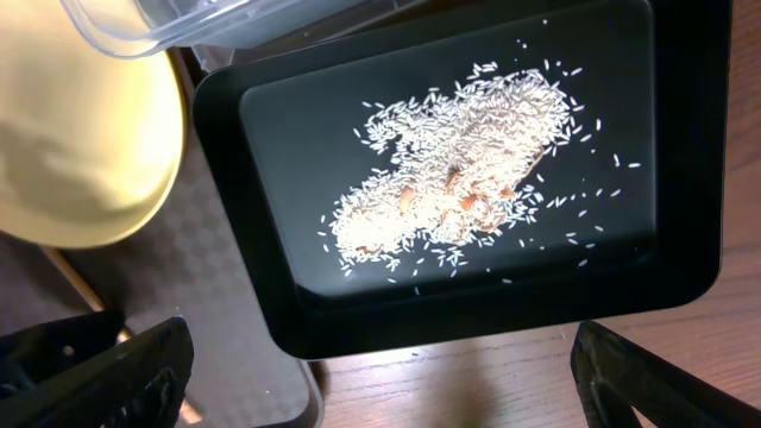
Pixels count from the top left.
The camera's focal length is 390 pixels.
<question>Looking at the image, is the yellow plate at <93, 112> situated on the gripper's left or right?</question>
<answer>left</answer>
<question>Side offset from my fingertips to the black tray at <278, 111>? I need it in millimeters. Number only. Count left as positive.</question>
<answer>63</answer>
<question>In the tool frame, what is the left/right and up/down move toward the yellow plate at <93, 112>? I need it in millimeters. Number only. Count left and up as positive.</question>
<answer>(188, 27)</answer>
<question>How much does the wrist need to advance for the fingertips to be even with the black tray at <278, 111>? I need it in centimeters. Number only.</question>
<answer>17.5</answer>
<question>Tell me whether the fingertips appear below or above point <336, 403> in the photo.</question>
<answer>above</answer>
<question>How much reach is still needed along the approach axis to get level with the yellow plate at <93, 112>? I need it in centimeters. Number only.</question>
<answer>18.3</answer>
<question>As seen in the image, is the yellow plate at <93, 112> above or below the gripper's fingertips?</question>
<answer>above</answer>
